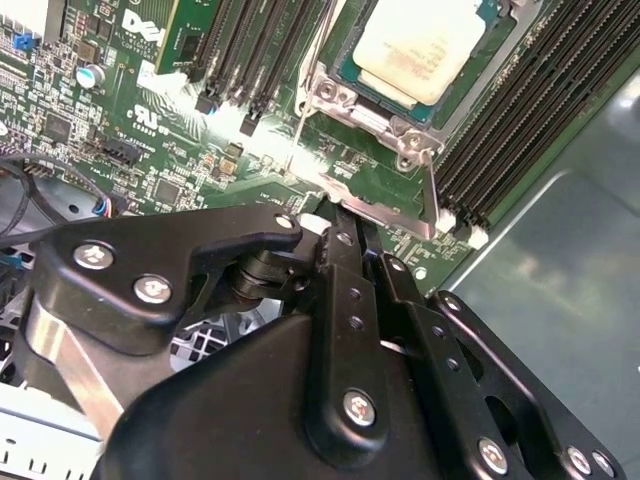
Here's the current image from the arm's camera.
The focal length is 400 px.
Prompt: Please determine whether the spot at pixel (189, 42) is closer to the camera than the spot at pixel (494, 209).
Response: yes

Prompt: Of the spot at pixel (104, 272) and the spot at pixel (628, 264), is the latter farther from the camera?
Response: yes

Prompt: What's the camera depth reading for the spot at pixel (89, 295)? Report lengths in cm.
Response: Around 6.2 centimetres.

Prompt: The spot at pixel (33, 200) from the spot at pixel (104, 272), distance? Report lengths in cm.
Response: Around 18.3 centimetres.

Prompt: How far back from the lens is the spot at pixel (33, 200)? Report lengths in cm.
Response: About 20.7 centimetres from the camera.

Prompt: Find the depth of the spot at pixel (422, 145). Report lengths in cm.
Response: 18.7 centimetres, roughly.

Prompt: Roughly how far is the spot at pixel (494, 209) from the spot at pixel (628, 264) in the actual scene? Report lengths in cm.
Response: About 6.5 centimetres, straight-line.

